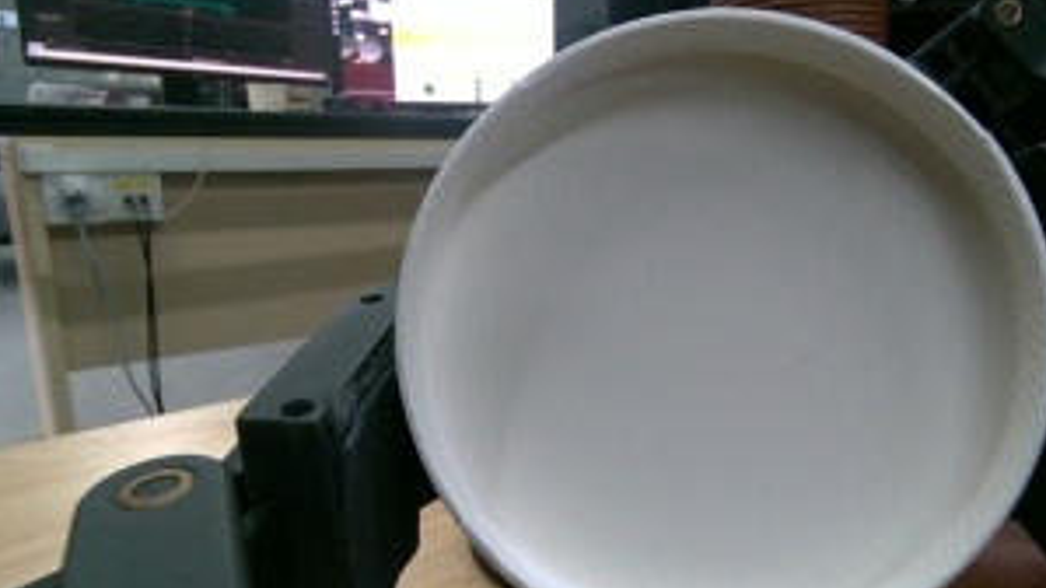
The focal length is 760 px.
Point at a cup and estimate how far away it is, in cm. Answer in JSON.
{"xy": [725, 330], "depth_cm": 8.9}
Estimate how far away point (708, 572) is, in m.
0.082
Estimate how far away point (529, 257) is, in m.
0.090
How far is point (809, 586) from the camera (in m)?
0.080
